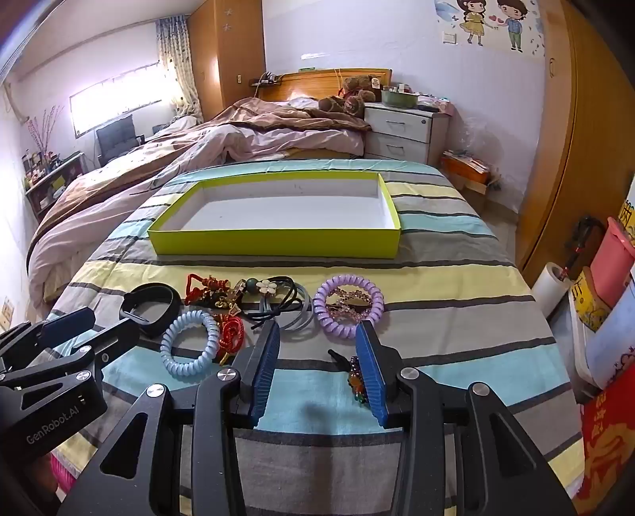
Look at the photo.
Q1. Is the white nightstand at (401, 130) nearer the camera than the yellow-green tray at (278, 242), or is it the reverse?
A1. the yellow-green tray

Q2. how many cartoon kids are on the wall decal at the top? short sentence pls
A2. There are two cartoon kids on the wall.

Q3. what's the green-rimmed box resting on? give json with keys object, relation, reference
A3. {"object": "green-rimmed box", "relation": "on", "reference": "striped cloth"}

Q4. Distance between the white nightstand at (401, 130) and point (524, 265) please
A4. about 893 millimeters

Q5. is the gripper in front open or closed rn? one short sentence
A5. The gripper is open.

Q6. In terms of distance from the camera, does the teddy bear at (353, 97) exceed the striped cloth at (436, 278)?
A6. yep

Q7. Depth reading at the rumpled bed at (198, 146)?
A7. about 711 millimeters

